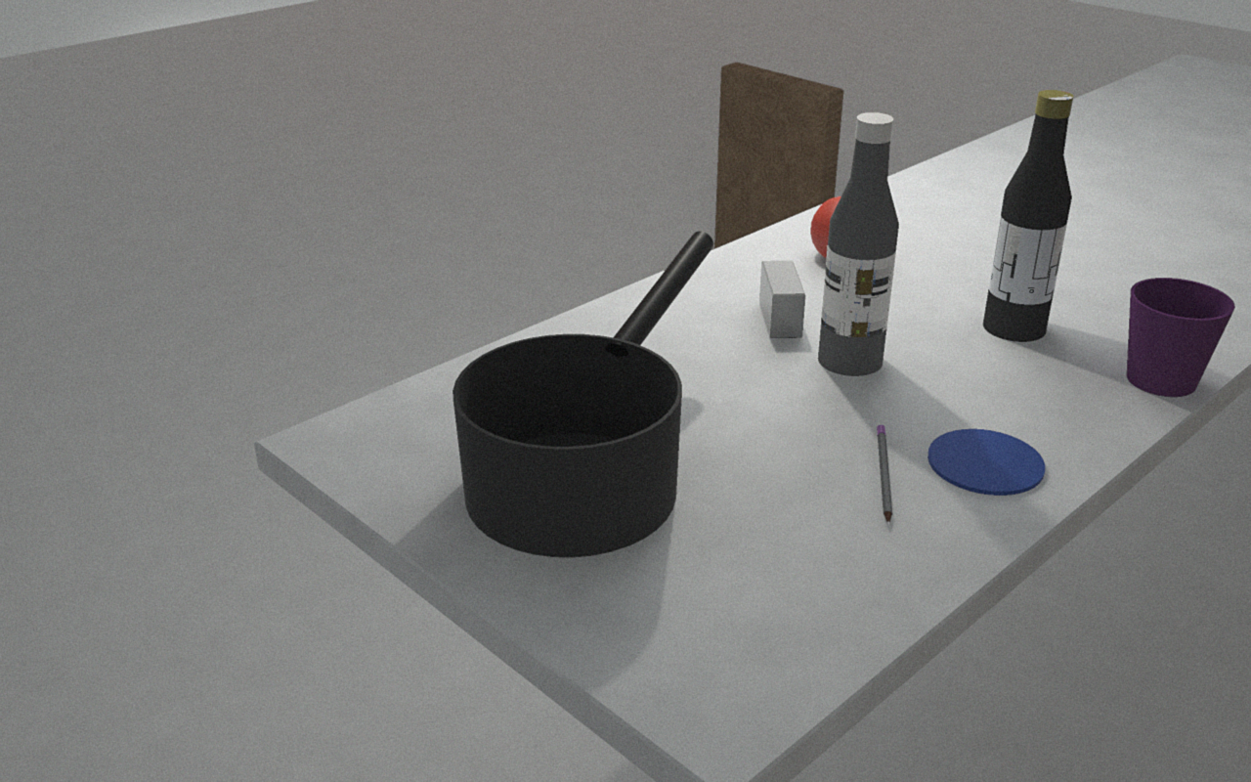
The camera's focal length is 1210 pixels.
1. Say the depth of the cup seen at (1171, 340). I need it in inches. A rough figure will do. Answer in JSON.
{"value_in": 41}
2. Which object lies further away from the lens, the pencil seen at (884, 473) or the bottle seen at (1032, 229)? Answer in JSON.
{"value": "bottle"}
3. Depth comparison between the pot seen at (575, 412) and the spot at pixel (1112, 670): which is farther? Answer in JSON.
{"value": "spot at pixel (1112, 670)"}
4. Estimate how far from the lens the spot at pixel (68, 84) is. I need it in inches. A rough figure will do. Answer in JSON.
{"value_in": 169}
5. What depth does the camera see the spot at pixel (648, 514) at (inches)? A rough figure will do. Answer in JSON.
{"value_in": 35}
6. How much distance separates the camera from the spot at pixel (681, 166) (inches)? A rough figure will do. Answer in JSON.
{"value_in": 140}
